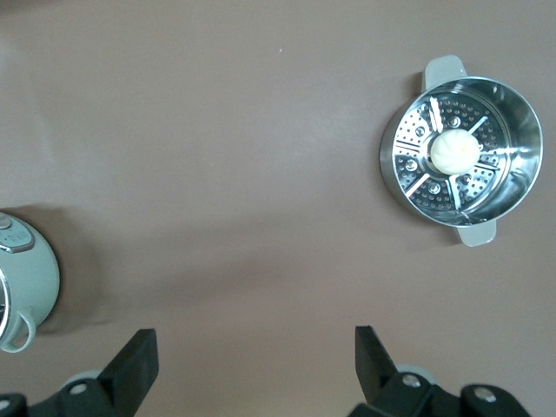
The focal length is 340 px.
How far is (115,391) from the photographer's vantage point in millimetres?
113

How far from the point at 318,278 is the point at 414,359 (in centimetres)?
25.3

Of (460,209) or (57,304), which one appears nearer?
(460,209)

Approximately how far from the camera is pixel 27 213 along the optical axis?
635 mm

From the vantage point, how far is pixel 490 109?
578 mm

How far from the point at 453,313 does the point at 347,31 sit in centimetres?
55.6

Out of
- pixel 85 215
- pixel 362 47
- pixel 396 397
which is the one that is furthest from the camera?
pixel 85 215

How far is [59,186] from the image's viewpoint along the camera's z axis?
62.7cm

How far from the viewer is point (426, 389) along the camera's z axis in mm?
99

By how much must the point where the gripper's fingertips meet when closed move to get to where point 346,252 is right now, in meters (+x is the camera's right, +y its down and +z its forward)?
(0.134, 0.020, 0.467)

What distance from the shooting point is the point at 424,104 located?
23.12 inches

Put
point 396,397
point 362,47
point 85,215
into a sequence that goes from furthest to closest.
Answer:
point 85,215 > point 362,47 > point 396,397

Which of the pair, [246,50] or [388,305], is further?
[388,305]

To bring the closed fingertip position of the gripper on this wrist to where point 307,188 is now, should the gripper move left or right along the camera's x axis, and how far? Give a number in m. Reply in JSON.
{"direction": "right", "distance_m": 0.060}

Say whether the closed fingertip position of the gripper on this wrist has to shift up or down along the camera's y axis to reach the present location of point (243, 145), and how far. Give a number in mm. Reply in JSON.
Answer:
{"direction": "up", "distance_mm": 176}

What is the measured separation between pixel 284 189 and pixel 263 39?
0.266 meters

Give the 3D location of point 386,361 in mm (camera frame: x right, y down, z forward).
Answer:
(37, 53, 117)

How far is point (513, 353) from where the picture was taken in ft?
2.131

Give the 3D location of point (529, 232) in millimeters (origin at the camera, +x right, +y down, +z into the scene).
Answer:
(463, 42, 618)

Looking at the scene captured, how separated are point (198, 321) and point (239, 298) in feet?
0.311

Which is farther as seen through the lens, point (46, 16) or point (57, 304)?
point (57, 304)

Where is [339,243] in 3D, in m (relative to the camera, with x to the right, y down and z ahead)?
(0.110, 0.063, 0.628)

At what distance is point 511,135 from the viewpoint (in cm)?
57.4

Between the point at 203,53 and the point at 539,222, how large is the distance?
2.249 feet

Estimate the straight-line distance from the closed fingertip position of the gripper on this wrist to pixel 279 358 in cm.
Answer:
54.9

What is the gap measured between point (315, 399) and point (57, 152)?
0.689m

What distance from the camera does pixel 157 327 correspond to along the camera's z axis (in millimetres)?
659
